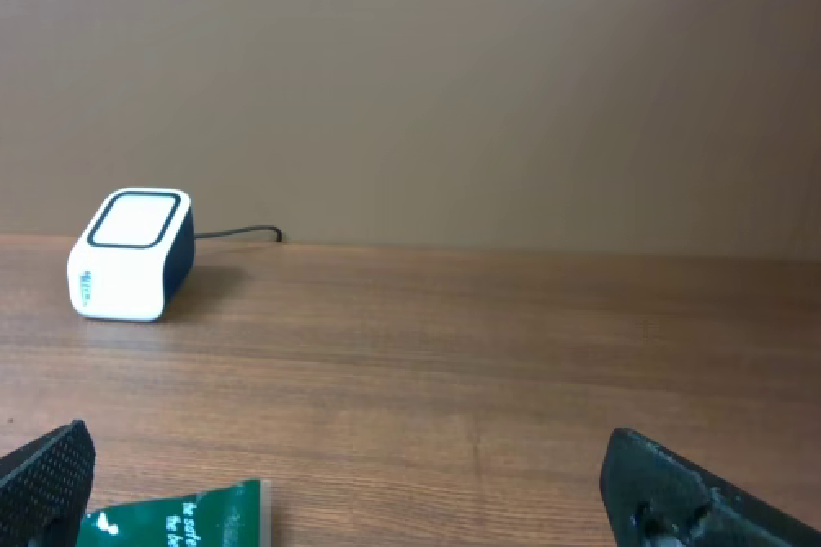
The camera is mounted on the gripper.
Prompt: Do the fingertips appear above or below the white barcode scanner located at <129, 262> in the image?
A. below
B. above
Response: A

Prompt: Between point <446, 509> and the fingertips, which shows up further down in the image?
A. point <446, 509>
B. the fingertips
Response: A

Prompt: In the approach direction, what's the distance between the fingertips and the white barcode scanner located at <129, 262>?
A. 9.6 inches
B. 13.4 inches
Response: B

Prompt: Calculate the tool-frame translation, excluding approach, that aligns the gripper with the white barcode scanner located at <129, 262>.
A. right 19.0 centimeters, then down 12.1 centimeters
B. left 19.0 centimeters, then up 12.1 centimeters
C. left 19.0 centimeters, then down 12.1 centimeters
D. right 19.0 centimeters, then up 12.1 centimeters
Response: C

